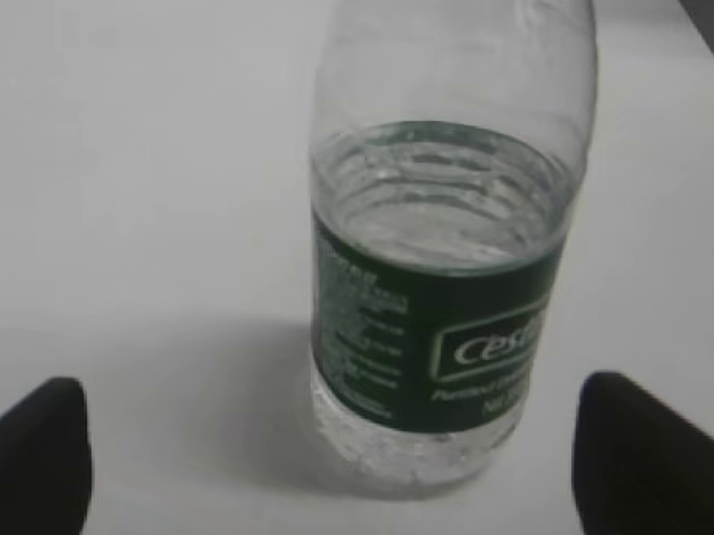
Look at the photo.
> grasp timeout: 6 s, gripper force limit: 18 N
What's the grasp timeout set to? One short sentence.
The grasp timeout is 6 s.
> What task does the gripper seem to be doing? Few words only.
Probably approaching a bottle to grasp it
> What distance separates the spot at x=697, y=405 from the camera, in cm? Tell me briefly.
The spot at x=697, y=405 is at a depth of 22.0 centimeters.
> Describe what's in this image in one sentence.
A clear plastic bottle with a green label stands on a white surface, with two dark gripper fingertips at the lower left and right edges.
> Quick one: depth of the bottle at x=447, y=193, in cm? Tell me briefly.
The bottle at x=447, y=193 has a depth from the camera of 14.7 centimeters.
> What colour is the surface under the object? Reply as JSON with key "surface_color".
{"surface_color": "white"}
